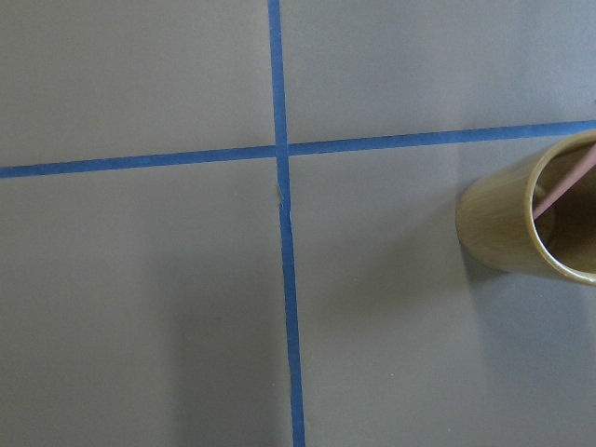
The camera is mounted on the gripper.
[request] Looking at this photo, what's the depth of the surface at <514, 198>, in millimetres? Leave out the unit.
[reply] 242
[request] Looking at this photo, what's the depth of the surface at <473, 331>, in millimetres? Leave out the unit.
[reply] 352
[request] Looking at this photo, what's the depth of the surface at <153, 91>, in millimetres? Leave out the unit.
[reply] 375
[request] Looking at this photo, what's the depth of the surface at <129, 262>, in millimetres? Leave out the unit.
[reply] 371
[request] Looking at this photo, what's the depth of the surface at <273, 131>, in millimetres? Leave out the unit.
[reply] 367
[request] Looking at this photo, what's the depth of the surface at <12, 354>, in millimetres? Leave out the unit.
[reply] 375
